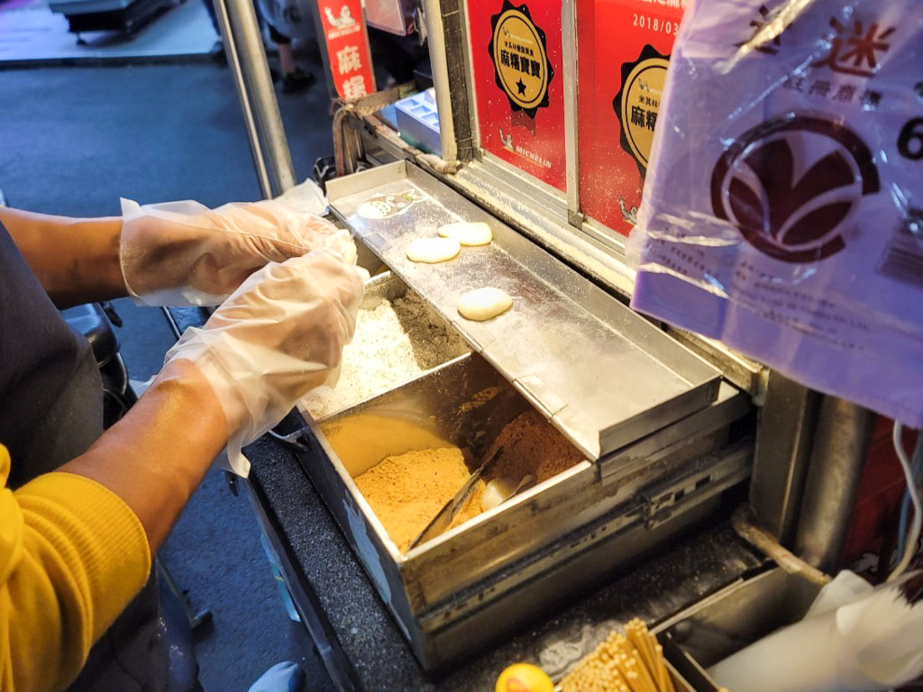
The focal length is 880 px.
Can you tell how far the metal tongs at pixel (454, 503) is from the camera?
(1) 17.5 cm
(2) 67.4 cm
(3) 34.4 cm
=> 2
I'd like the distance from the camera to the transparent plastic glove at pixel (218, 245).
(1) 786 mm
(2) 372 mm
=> 1
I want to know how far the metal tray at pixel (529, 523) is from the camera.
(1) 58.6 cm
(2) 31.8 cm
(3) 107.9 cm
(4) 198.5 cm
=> 1
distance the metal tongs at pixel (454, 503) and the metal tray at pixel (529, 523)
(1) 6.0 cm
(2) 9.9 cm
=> 2
